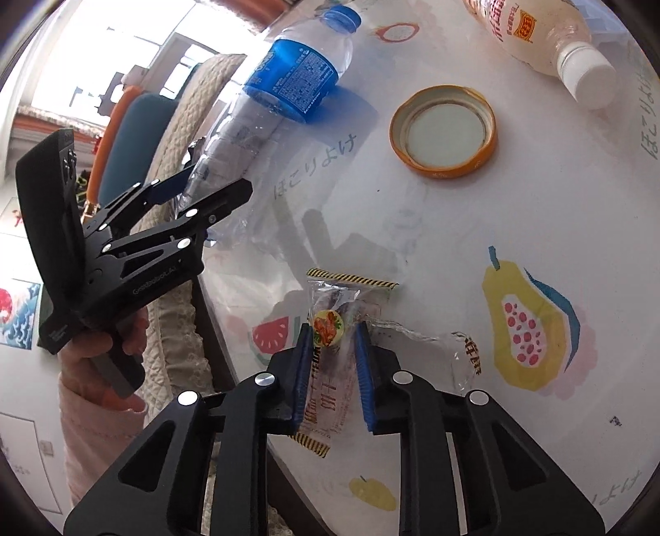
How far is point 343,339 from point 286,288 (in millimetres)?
73

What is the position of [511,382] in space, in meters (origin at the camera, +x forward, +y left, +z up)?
(0.086, -0.081, -0.051)

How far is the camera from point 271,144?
0.714 ft

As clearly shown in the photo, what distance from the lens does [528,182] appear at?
0.091 meters

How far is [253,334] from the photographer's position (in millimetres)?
195

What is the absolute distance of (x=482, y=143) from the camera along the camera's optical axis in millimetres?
105

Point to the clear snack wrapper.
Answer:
(330, 371)

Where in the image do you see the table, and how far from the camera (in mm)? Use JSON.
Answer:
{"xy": [536, 215], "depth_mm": 88}

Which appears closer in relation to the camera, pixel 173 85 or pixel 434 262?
pixel 434 262

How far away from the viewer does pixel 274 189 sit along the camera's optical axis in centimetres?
20.3

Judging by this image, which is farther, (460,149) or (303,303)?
(303,303)

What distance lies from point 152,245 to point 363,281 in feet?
0.397

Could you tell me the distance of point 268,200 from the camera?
0.679 feet

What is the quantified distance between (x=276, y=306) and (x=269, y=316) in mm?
12

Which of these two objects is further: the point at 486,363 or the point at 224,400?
the point at 486,363

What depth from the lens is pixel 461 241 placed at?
111 mm

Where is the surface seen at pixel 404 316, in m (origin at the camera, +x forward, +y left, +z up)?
(0.123, -0.036, -0.024)

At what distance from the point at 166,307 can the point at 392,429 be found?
0.897m

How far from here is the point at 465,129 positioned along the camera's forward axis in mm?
112
